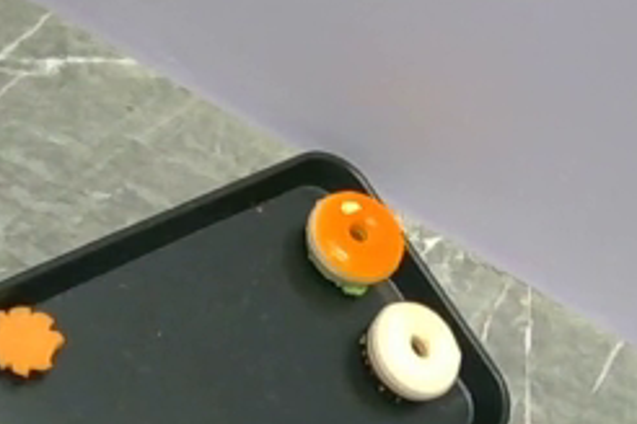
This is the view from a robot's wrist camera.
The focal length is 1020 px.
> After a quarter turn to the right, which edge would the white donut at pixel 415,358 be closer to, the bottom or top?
Bottom.
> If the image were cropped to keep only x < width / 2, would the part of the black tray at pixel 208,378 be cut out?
No.
